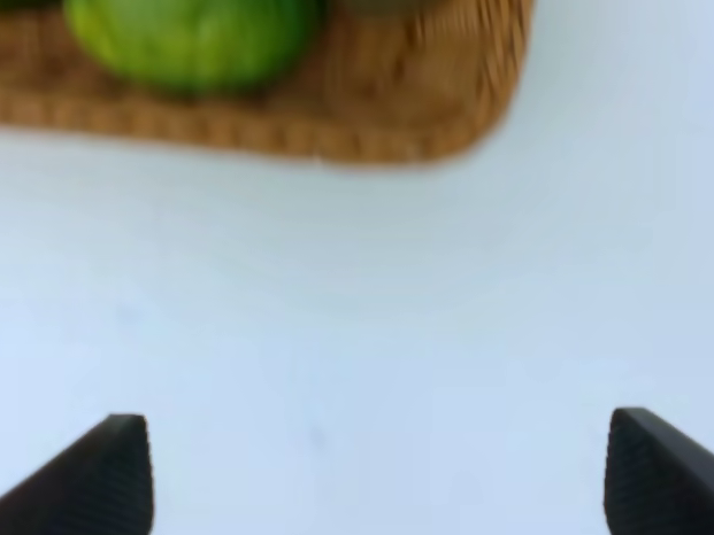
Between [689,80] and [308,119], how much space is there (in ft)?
0.63

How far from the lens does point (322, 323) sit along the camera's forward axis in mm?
327

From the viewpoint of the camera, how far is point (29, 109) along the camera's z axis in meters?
0.24

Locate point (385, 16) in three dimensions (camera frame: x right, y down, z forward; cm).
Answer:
(1.2, -10.2, 28.5)

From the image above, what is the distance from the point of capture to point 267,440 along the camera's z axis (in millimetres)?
333

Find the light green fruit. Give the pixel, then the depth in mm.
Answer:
(193, 37), 245 mm

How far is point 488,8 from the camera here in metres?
0.27

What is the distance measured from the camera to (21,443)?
32.3cm

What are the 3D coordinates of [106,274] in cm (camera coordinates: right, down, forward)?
(-11.2, 0.3, 31.6)

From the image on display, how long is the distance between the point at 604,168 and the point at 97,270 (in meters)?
0.24

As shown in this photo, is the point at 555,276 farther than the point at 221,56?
Yes

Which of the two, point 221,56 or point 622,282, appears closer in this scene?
point 221,56

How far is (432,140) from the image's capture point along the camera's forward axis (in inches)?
9.98

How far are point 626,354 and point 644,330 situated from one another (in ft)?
0.05

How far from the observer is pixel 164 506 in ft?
1.09

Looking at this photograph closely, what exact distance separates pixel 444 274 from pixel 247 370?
0.10 m

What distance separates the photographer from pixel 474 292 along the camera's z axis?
1.087ft
